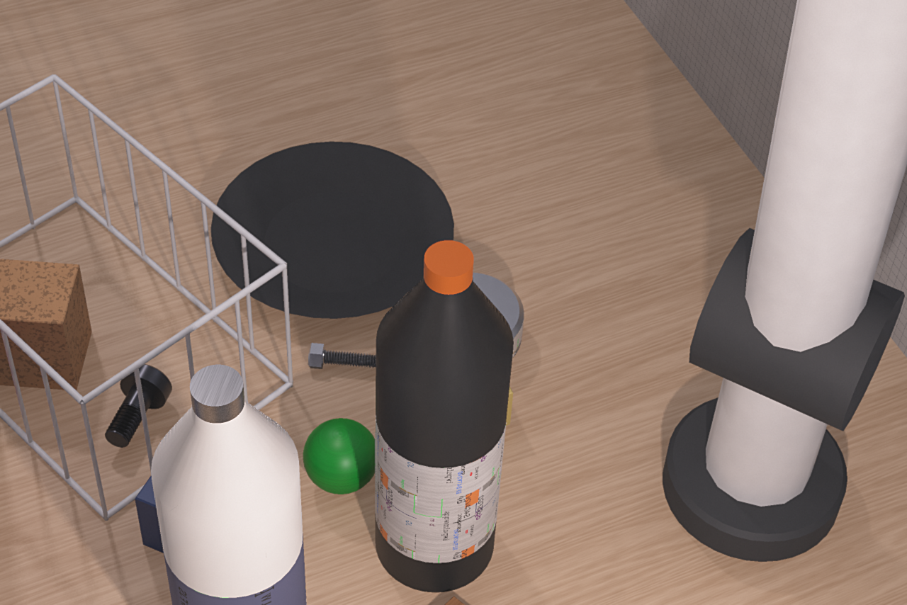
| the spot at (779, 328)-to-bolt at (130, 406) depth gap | 20 cm |
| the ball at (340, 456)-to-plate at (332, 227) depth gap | 21 cm |
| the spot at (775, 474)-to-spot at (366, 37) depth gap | 41 cm |
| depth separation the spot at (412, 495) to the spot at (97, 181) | 34 cm |
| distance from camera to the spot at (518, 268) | 147 cm |
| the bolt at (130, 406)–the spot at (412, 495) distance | 27 cm |
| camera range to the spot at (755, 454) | 123 cm |
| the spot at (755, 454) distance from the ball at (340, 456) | 30 cm |
